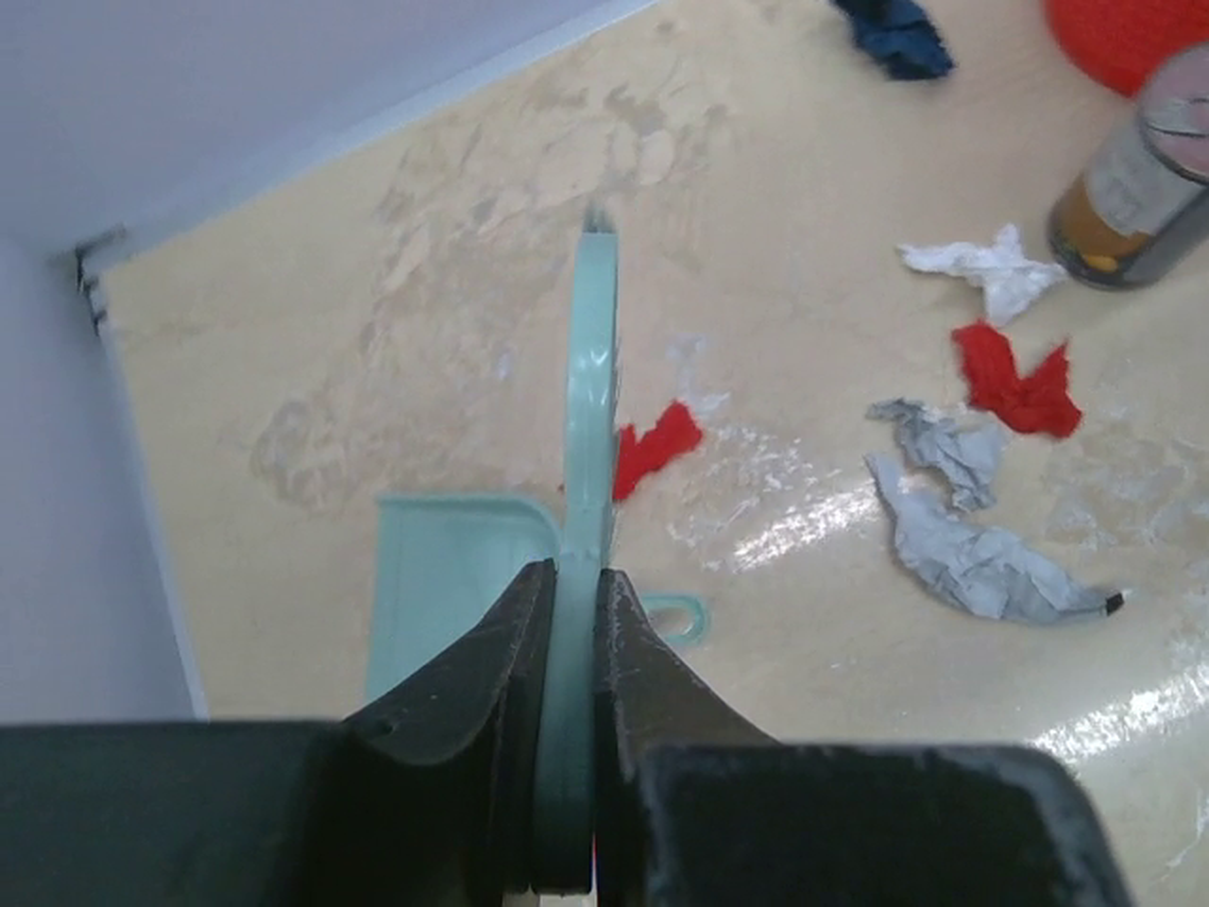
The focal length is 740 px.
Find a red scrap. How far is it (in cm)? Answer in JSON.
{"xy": [645, 454], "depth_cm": 43.9}
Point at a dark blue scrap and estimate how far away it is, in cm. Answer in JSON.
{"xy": [896, 33], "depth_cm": 46.1}
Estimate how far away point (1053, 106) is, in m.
0.457
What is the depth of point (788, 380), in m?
0.439
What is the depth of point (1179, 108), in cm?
33.3
